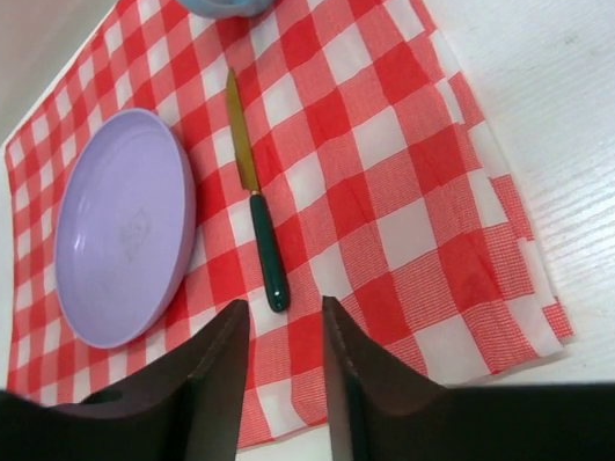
### how much behind the point at [310, 242] is the point at [114, 242]
Give it in m. Roughly is fine. Just the number.
0.13

### The point at [190, 37] vs the point at [270, 56]: is the first one nearer the camera? Write 1 for yes and 0 for no.
0

### distance from the point at [75, 278] to the point at [430, 299]? Give it in m. Roughly is fine. Just the number.
0.34

### For this image, determine the depth of the point at [430, 299]. Give it in m. Roughly is fine. Just the number.
0.21

### Ranking the point at [75, 278] and the point at [344, 238] by distance from the camera, which comes out farther?
point at [75, 278]

